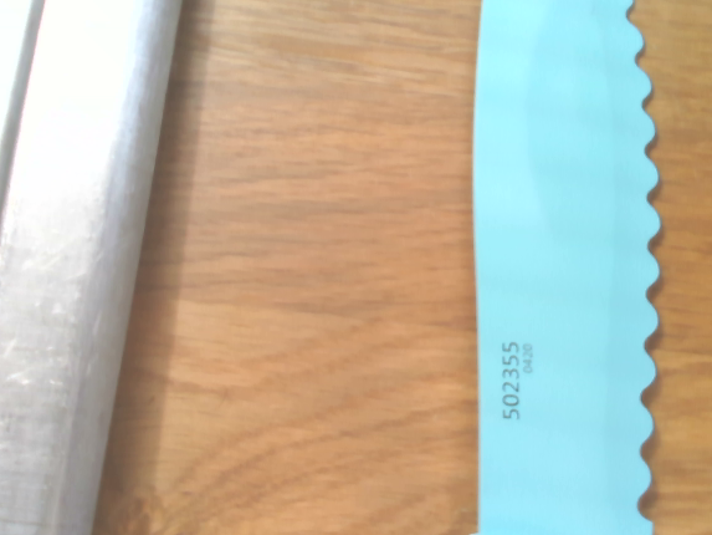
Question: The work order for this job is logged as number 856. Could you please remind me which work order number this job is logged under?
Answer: Work order number 856.

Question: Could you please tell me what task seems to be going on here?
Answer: No clear task can be made out from this view alone.

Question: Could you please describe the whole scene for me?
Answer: A light blue, flat piece with a wavy edge and dark printed numbers lies on a wooden surface with visible grain. On the left is a scuffed, silvery metal object that is only partly in view. The image is slightly blurry and brightly lit.

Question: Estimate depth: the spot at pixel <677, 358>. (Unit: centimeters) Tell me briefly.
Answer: About 14.9 cm from the camera.

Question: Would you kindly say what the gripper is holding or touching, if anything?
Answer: The gripper does not visibly appear to be holding anything.

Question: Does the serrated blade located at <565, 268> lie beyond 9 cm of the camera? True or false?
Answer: true

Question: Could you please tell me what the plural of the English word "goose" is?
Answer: The plural of "goose" is "geese".

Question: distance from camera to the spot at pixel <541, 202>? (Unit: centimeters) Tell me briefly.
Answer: The camera is 15.2 cm from the spot at pixel <541, 202>.

